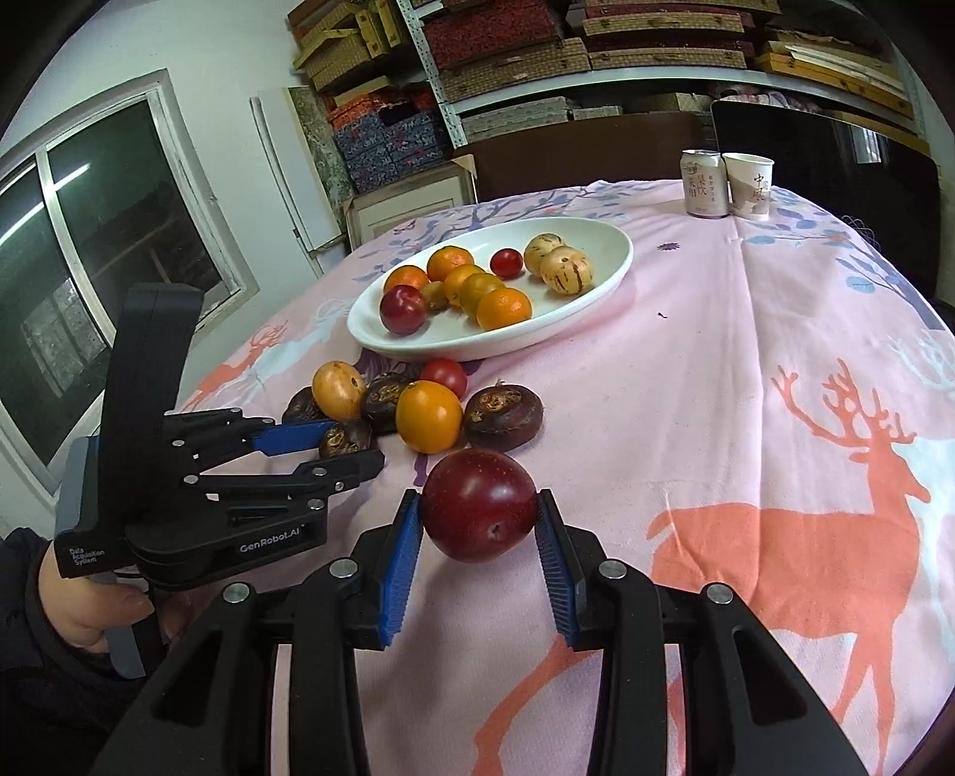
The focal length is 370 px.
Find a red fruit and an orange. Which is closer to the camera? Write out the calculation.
Red fruit: at (478, 496), depth ≈ 10.7 cm
Orange: at (502, 308), depth ≈ 23.1 cm
Comparison: 10.7 < 23.1
Closer: red fruit
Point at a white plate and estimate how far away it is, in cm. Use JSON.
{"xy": [558, 313], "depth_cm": 20.7}
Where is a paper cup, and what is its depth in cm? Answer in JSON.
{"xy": [751, 174], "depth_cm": 28.5}
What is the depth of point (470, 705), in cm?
9.5
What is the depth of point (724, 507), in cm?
12.2
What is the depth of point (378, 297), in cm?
35.2
